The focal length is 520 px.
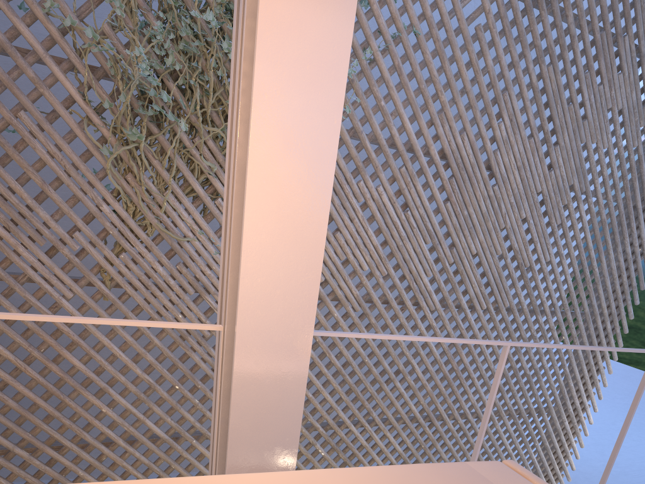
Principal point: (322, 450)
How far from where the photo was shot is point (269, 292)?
3.01ft

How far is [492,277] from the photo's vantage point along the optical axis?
322 centimetres

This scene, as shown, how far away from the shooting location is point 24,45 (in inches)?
112

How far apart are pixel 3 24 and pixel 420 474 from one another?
355 centimetres

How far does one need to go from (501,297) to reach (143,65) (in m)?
2.39

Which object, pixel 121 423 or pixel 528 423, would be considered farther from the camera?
pixel 528 423

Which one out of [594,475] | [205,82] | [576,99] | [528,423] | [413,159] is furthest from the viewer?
[594,475]

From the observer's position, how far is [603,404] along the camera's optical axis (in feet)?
26.9

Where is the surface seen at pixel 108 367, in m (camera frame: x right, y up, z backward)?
(-0.98, 0.38, -2.36)

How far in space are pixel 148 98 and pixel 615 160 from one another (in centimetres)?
285

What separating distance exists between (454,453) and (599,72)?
2.43m

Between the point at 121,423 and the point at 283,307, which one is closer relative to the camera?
the point at 283,307

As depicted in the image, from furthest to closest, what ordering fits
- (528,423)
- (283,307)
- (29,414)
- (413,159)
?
(528,423) → (413,159) → (29,414) → (283,307)

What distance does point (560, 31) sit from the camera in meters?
2.71

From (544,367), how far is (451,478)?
11.1ft

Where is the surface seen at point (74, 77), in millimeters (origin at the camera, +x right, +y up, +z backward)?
(-1429, 2142, -2981)

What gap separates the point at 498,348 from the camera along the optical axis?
3.59 meters

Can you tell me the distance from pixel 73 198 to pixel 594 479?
5.27 meters

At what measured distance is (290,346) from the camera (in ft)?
3.21

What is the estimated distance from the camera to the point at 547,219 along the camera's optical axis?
15.0ft

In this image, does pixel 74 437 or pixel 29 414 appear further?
pixel 74 437

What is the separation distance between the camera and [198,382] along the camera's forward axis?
2.60 metres

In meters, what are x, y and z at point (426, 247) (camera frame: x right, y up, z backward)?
(0.58, 1.13, -2.89)
